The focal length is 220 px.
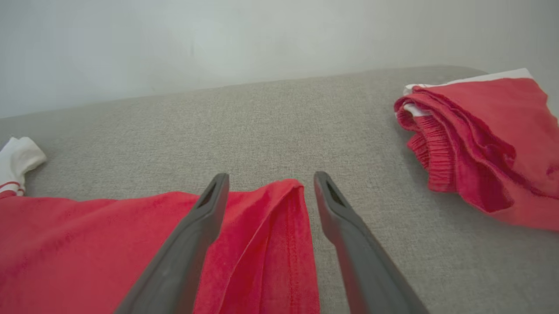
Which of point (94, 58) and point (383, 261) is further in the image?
point (94, 58)

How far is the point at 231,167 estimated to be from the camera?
203mm

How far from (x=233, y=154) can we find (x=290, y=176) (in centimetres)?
6.4

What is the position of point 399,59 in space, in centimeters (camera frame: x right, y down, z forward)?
(24.5, -23.4, 43.3)

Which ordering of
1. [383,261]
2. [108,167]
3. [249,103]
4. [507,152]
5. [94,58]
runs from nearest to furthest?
[383,261] < [507,152] < [108,167] < [249,103] < [94,58]

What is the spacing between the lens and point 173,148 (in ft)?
0.752

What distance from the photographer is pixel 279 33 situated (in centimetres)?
39.9

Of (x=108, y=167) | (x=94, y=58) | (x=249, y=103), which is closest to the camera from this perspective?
(x=108, y=167)

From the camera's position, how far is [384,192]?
0.565 ft

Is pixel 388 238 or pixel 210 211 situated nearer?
pixel 210 211

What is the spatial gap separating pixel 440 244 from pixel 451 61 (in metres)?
0.475

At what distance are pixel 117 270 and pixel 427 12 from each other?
1.860ft

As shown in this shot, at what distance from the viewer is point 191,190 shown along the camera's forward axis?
0.190 meters

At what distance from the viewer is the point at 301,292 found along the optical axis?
133 mm

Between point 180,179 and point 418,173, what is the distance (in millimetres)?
211

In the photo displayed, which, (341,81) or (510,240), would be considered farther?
(341,81)

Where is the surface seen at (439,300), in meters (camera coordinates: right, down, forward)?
(0.098, 0.078, 0.127)

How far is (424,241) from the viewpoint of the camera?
147 millimetres

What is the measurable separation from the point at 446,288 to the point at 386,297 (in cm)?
11.5

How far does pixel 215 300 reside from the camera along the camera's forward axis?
134mm

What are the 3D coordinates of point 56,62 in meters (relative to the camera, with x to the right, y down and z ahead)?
(-0.469, -0.233, 0.424)

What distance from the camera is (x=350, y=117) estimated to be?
0.762 feet

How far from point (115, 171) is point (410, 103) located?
0.290 m
